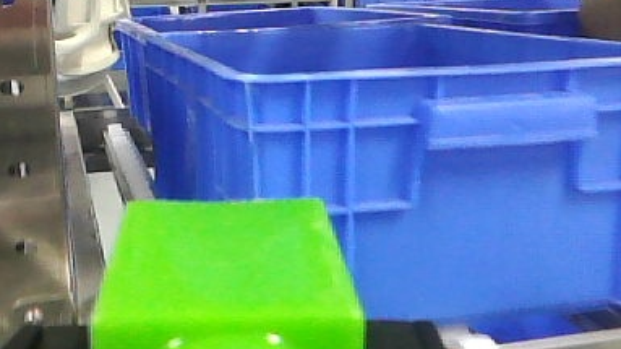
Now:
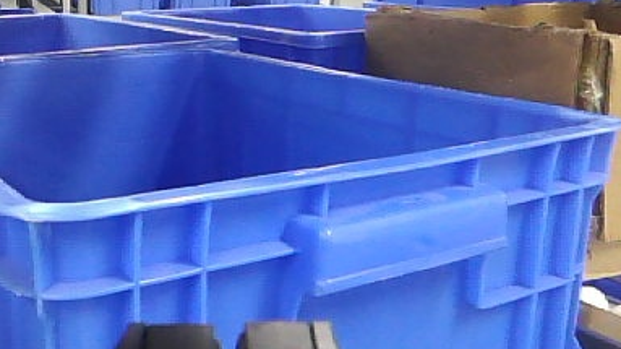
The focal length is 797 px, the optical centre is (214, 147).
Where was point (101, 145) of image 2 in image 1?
hidden
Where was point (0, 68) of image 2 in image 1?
[254, 37]
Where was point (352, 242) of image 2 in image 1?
[460, 120]
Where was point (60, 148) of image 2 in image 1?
hidden
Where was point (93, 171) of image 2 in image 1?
hidden
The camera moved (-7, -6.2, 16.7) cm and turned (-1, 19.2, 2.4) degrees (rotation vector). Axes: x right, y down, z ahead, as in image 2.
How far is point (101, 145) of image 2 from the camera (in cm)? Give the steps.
Match in image 1: hidden, so can't triangulate
Depth ~ 68.8 cm
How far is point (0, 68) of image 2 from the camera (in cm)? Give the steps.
Match in image 1: (254, 37)
Lens distortion: small
Without the rotation = (254, 37) rotated by (1, -19.2, -2.4) degrees = (-25, 22)
Shift in y = 22 - 68 = -46 px
Pixels from centre = 22 - 147 = -125 px
Depth = (focal length * move down - pixels from centre * move ahead) / shift = (797 * (-6.2) - (-125) * 16.7) / (-46) = (-4941.4 - (-2087.5)) / (-46) = -2853.9 / (-46) = 62.0 cm
